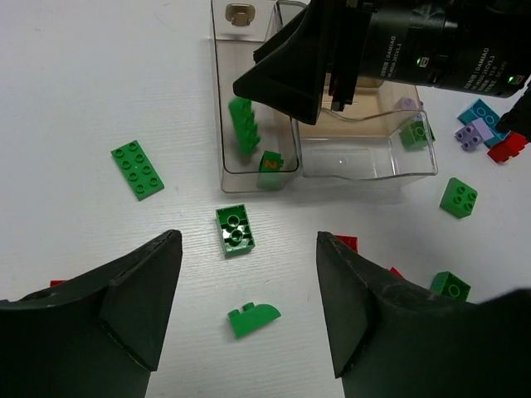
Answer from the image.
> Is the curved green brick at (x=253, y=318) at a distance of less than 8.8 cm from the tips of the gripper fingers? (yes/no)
no
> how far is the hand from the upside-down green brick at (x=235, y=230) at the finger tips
19.5 cm
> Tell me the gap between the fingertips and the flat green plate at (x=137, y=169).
25.2 cm
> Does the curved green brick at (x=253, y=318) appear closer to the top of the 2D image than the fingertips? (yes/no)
no
